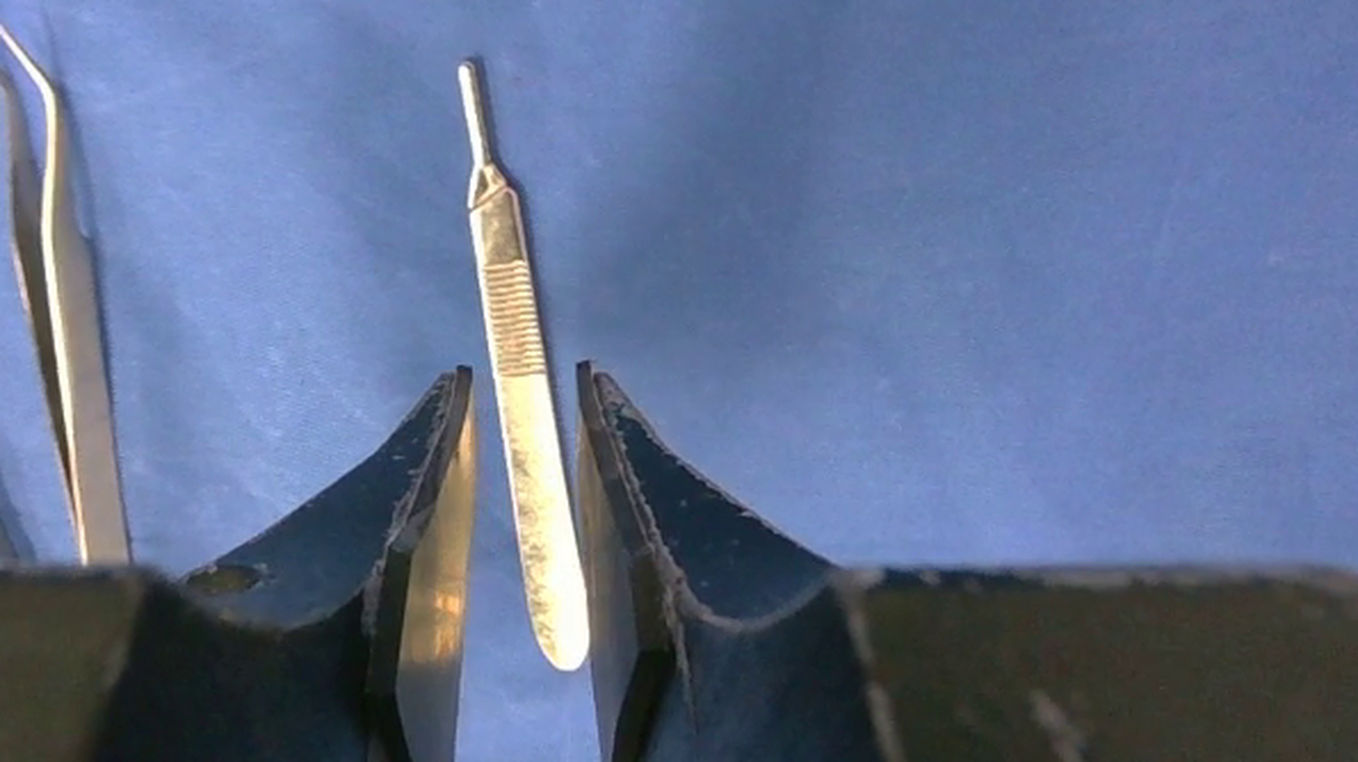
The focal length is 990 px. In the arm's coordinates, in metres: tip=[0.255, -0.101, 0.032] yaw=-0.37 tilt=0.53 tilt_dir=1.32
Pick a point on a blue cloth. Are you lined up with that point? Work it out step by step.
Blue cloth: pixel (984, 28)
Spot straight below the gripper: (533, 339)
Offset right in the image ≈ 0.067 m
Offset up in the image ≈ 0.052 m
Image right, in the arm's axes = (cos(yaw), sin(yaw)) = (cos(-0.37), sin(-0.37)) = (0.932, -0.362)
Image up, in the arm's axes = (-sin(yaw), cos(yaw)) = (0.362, 0.932)
Move = offset right × image right + offset up × image up = 0.067 × (0.932, -0.362) + 0.052 × (0.362, 0.932) = (0.081, 0.024) m
Goal = tip + move = (0.255, -0.101) + (0.081, 0.024) = (0.336, -0.077) m
Distance to move = √(0.081² + 0.024²) = 0.084 m
Lined up (within 0.02 m)? 0.084 ≥ 0.02, so no
